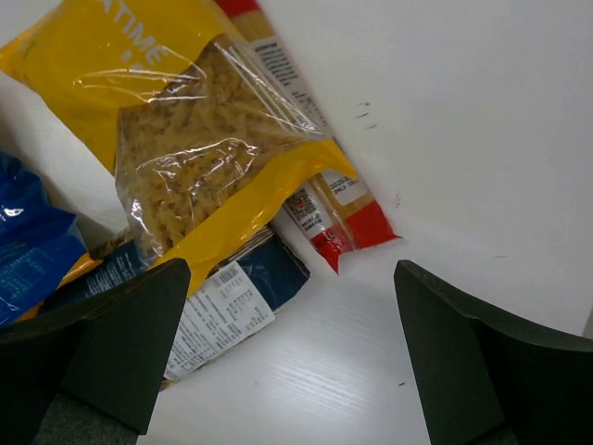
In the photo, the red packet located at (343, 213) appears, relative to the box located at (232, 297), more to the right.
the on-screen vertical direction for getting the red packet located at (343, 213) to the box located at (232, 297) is down
